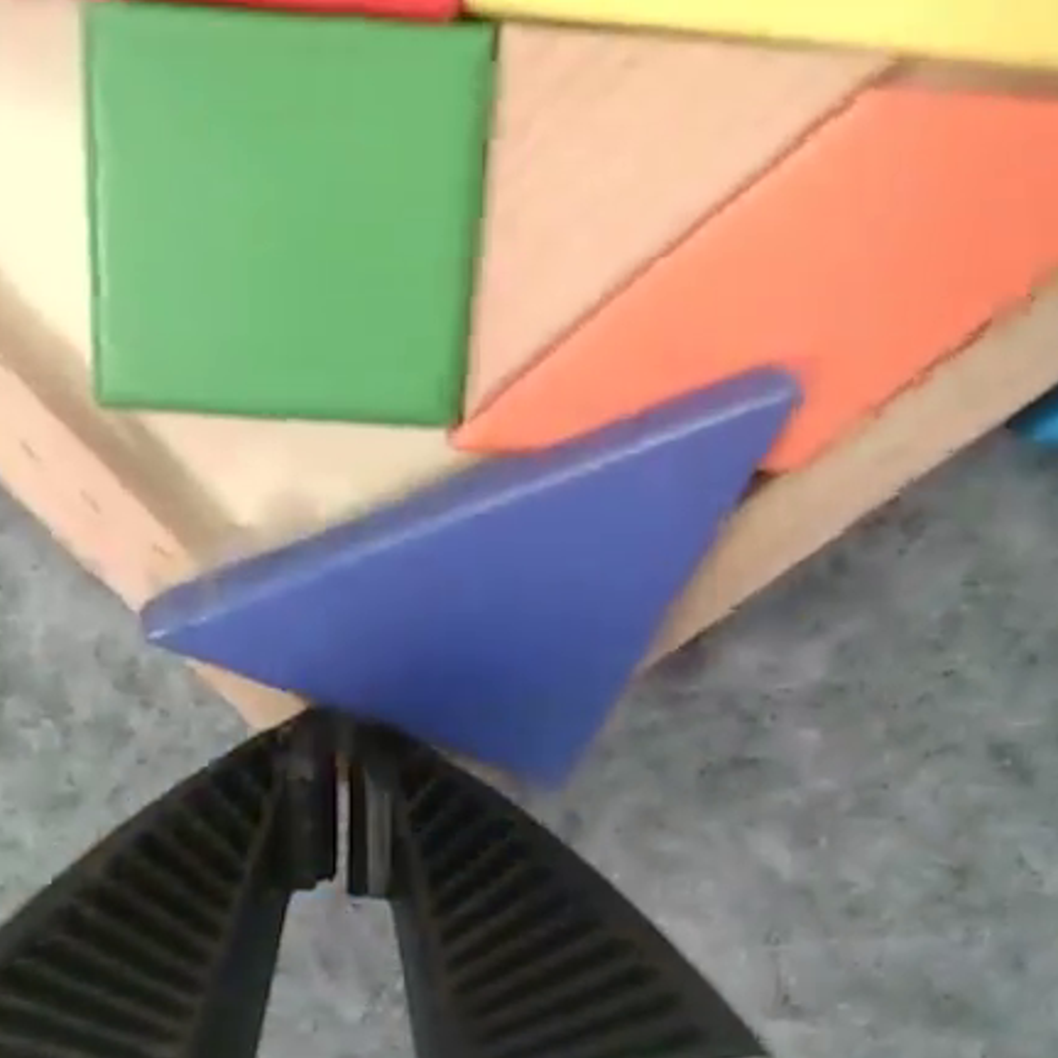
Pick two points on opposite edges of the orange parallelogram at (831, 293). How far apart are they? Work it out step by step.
Physical size ≈ 2.5 cm
Edges: (751, 186), (902, 388)
Size in pixels = √((902 - 751)² + (388 - 186)²) = 252 px
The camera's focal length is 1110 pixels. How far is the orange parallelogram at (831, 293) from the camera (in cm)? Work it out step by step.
Depth = focal length · physical size / size in pixels = 1110 · 2.5 / 252 = 11.0 cm
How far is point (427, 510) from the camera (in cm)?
10.9
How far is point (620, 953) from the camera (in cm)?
8.9
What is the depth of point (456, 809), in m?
0.108
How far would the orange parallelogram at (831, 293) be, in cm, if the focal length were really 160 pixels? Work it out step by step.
Depth = focal length · physical size / size in pixels = 160 · 2.5 / 252 = 1.6 cm
